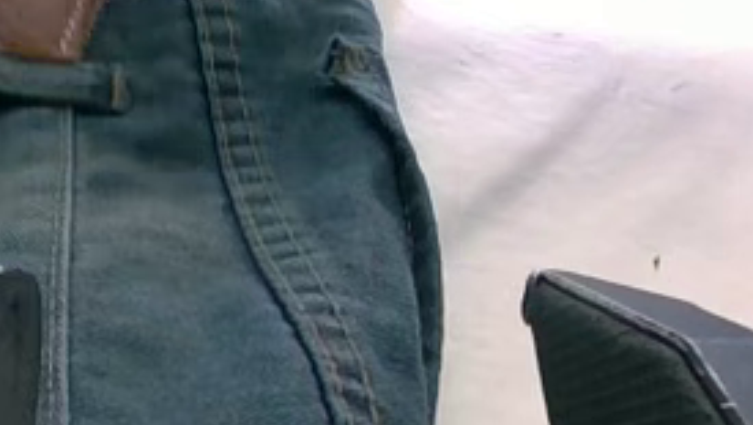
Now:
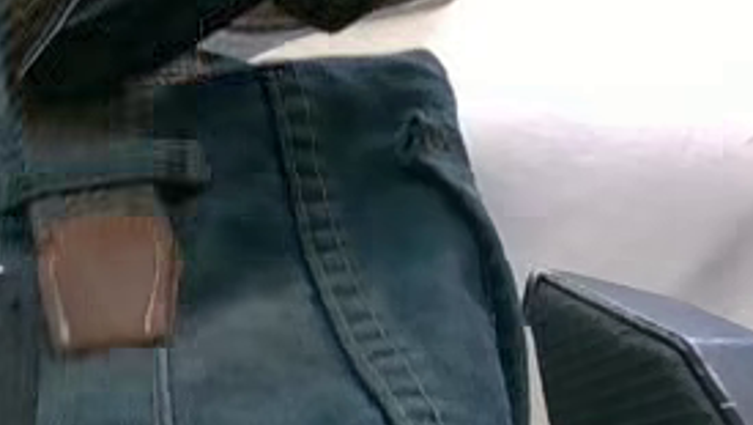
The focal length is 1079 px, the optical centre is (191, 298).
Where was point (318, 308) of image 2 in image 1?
[230, 215]
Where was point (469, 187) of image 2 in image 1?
[387, 105]
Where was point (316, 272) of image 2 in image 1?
[231, 183]
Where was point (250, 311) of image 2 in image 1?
[160, 215]
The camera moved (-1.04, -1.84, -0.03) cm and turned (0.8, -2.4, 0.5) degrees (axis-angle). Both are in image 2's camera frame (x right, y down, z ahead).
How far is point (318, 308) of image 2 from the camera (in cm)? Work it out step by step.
In image 1: (230, 215)
Lens distortion: small
Without the rotation = (230, 215) rotated by (-0.8, 2.4, -0.5) degrees = (275, 229)
Disparity in y = 229 - 308 = -79 px
Pixels from centre = 229 - 298 = -69 px
Depth = (focal length * move down - pixels from centre * move ahead) / disparity = (1079 * (-1.84) - (-69) * (-0.03)) / (-79) = (-1985.36 - 2.07) / (-79) = -1987.43 / (-79) = 25.2 cm
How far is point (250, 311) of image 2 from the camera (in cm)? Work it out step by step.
In image 1: (160, 215)
Lens distortion: small
Without the rotation = (160, 215) rotated by (-0.8, 2.4, -0.5) degrees = (205, 230)
Disparity in y = 230 - 311 = -81 px
Pixels from centre = 230 - 298 = -68 px
Depth = (focal length * move down - pixels from centre * move ahead) / disparity = (1079 * (-1.84) - (-68) * (-0.03)) / (-81) = (-1985.36 - 2.04) / (-81) = -1987.4 / (-81) = 24.5 cm
